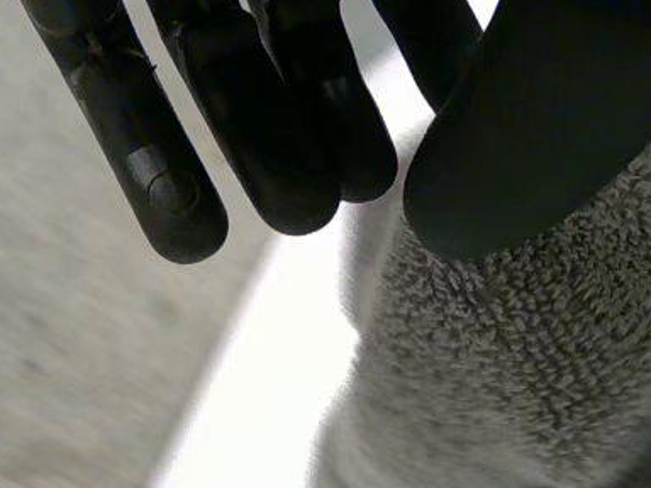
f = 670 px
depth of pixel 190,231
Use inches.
4.9 inches

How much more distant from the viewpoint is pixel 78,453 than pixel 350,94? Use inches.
18.8 inches

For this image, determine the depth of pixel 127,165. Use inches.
4.8 inches

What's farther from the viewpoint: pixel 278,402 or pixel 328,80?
Pixel 278,402

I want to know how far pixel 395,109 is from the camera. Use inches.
28.0 inches

